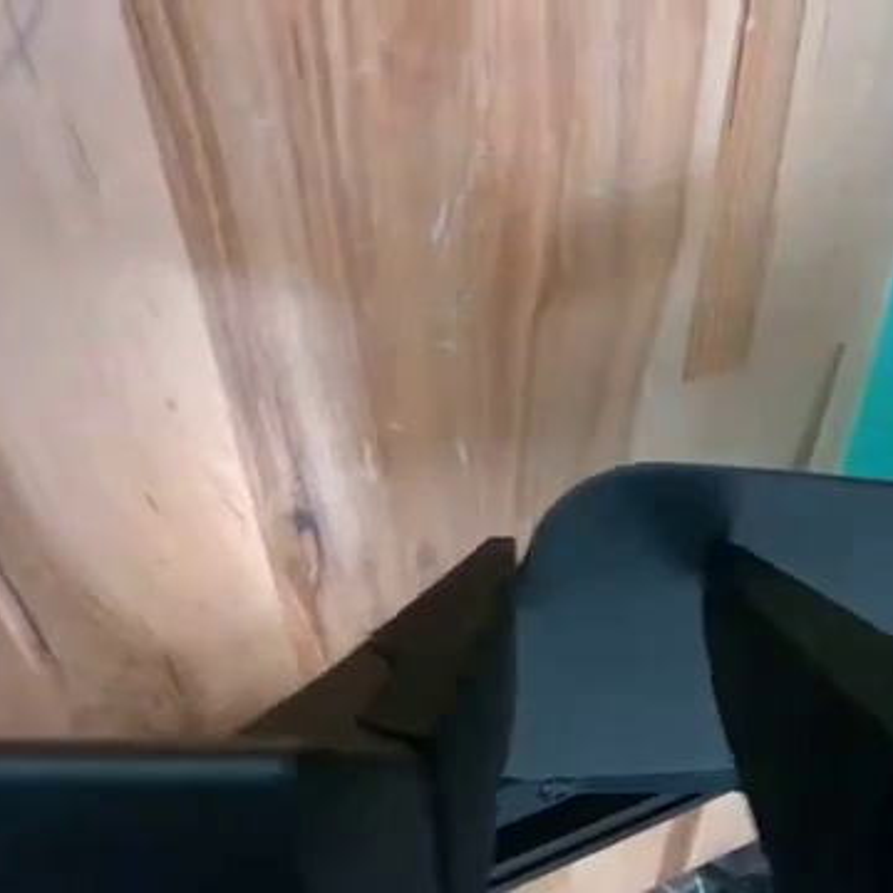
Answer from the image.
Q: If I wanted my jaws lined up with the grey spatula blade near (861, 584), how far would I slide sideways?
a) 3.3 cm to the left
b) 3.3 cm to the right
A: b
